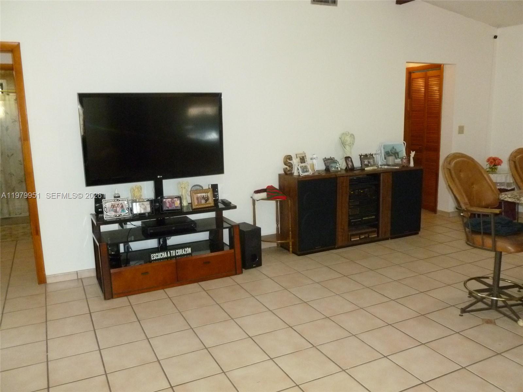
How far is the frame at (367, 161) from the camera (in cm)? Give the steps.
Edges: (360, 161), (375, 159)
Physical span: about 18.8 cm
Span in pixels = sqrt((375 - 360)^2 + (161 - 159)^2) = 15 px
Focal length: about 420 px
Distance = focal length * physical span / span in pixels = 420 * 18.8 / 15 = 526.4 cm
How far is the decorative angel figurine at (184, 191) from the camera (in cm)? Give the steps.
Edges: (183, 180), (184, 205)
Physical span: about 24.0 cm
Span in pixels = sqrt((184 - 183)^2 + (205 - 180)^2) = 25 px
Distance = focal length * physical span / span in pixels = 420 * 24.0 / 25 = 403.2 cm
